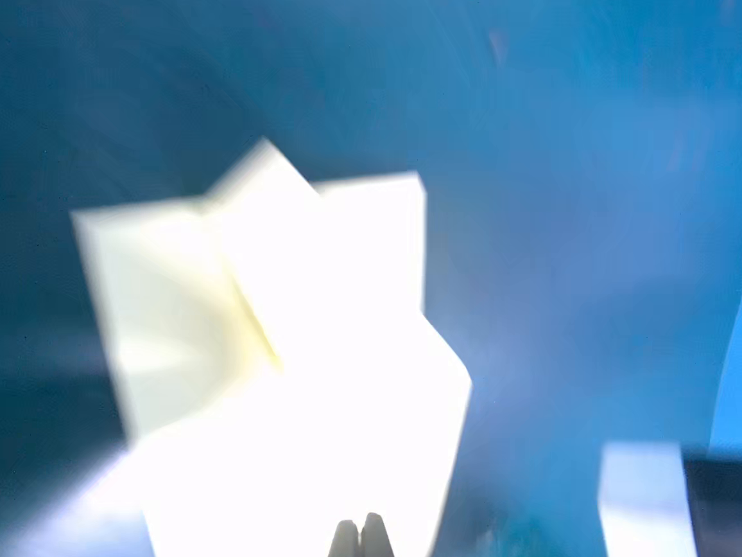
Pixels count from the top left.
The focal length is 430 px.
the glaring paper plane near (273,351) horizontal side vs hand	Left
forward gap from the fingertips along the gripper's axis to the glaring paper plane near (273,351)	0.042 m
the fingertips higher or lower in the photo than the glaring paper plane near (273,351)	Lower
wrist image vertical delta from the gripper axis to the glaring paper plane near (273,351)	0.010 m up
